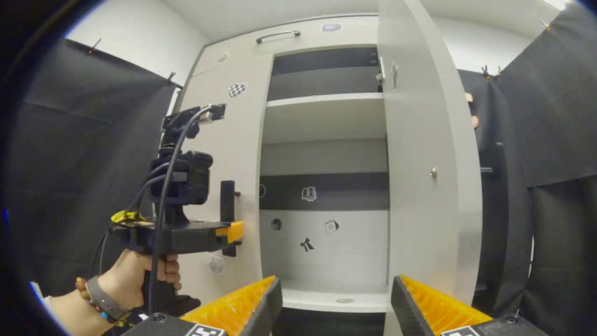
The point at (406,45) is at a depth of 17.5 centimeters.
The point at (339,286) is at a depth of 53.3 centimeters.
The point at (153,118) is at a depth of 102.5 centimeters.
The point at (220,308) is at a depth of 9.0 centimeters.
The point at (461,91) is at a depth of 10.0 centimeters.
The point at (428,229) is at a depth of 13.9 centimeters.
